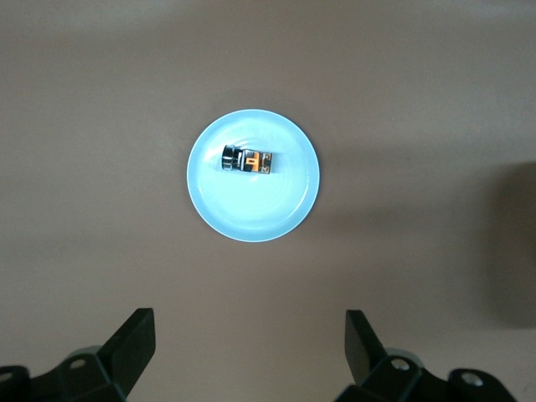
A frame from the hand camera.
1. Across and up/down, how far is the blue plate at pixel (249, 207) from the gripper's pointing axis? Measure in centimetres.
Left 2.0 centimetres, up 3.1 centimetres
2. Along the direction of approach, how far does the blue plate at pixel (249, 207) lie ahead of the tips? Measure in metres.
~0.316 metres
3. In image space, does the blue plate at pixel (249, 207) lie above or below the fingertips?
Above
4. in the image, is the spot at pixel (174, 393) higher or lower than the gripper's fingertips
Lower
